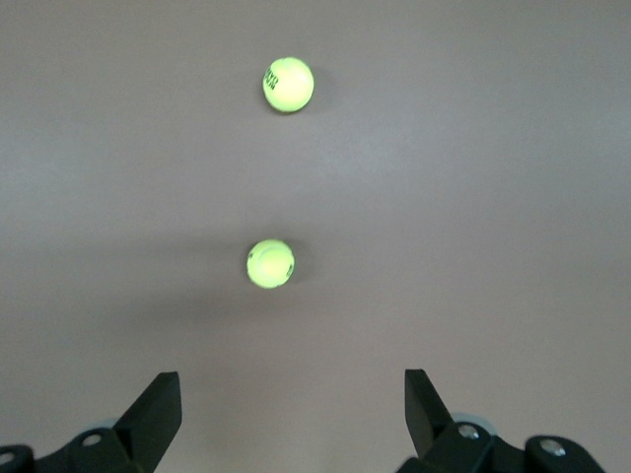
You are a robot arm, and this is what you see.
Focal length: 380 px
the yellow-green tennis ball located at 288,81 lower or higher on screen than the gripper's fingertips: Higher
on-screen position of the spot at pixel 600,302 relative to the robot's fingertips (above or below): Above
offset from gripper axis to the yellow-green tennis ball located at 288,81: Left 0.024 meters; up 0.224 meters
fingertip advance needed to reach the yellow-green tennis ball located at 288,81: 0.360 meters
